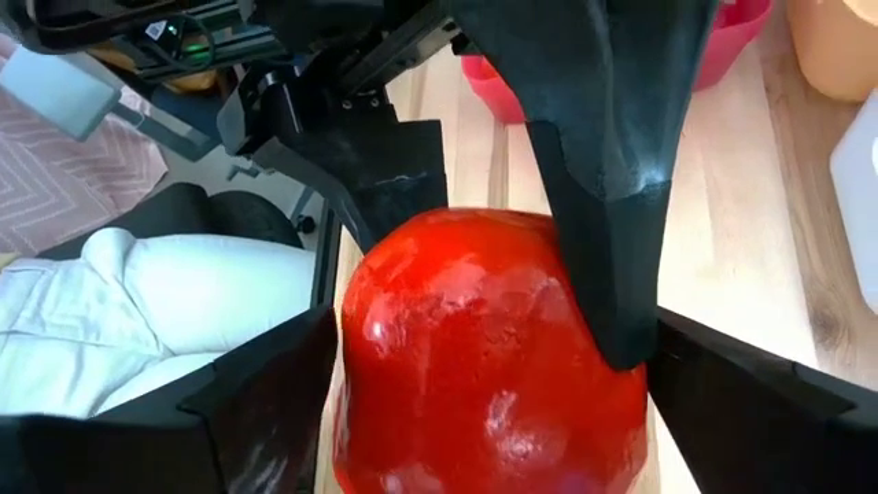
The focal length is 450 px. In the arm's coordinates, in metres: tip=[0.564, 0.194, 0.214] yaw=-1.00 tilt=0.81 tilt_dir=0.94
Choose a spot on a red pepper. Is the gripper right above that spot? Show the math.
Red pepper: at (489, 406)
Spot straight below the gripper: (571, 390)
Error right in the image ≈ 0.004 m
Error up in the image ≈ -0.019 m
Image right, in the arm's axes = (cos(yaw), sin(yaw)) = (cos(-1.00), sin(-1.00)) = (0.540, -0.841)
Image up, in the arm's axes = (-sin(yaw), cos(yaw)) = (0.841, 0.540)
Move = error right * image right + error up * image up = 0.004 * (0.540, -0.841) + (-0.019) * (0.841, 0.540) = (-0.014, -0.014) m
Target = tip + move = (0.564, 0.194) + (-0.014, -0.014) = (0.550, 0.180) m
Distance to move = sqrt((-0.014)^2 + (-0.014)^2) = 0.01980 m
Lined up (within 0.02 m)? 0.01980 < 0.02, so yes
